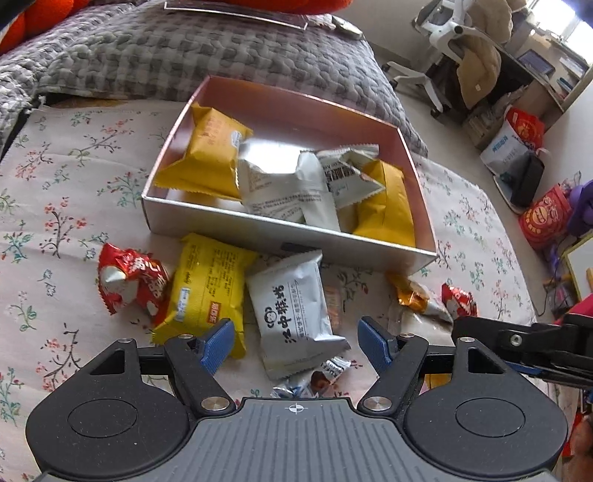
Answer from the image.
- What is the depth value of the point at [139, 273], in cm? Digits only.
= 15.4
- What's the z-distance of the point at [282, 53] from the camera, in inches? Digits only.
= 11.2
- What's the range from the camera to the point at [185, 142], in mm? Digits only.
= 239
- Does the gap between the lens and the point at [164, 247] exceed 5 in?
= Yes.
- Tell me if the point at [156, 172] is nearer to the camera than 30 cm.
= Yes.
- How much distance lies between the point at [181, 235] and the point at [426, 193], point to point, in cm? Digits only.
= 31.4
